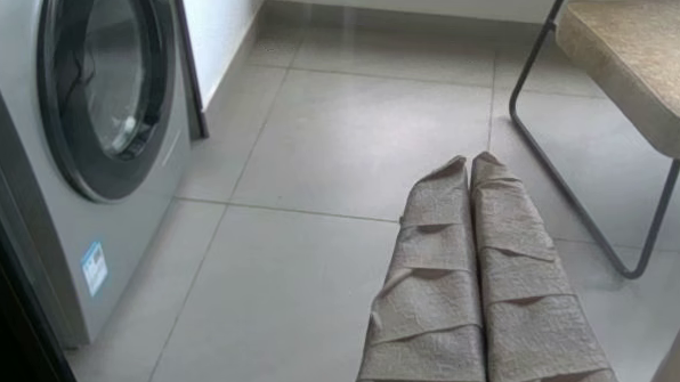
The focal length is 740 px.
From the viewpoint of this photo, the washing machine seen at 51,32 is 1.10 m away.
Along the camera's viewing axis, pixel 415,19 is 2.12 m out.
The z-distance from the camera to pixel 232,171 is 1.75 m.
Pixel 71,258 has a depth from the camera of 1.24 m.
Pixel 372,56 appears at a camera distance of 2.05 m.
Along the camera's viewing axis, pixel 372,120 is 1.87 m out.
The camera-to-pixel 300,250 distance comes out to 1.58 m.
